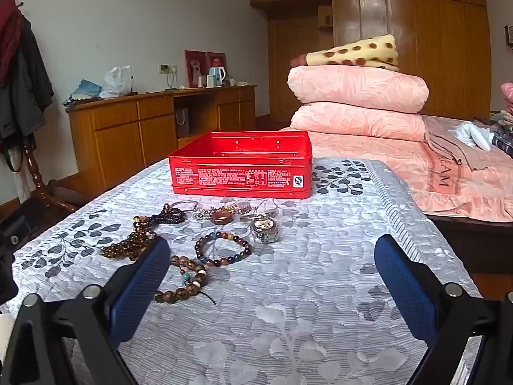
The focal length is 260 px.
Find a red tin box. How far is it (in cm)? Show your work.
Pixel: (240, 164)
Edges: (169, 165), (312, 165)
Apparent size = 312 - 169 = 143 px
True size: about 24.0 cm
Depth = focal length * true size / apparent size = 260 * 24.0 / 143 = 43.6 cm
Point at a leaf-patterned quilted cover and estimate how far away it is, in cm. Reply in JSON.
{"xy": [272, 338], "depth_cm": 16.3}
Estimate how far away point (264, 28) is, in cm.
409.9
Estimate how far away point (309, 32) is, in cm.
386.6
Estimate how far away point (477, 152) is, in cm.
79.2
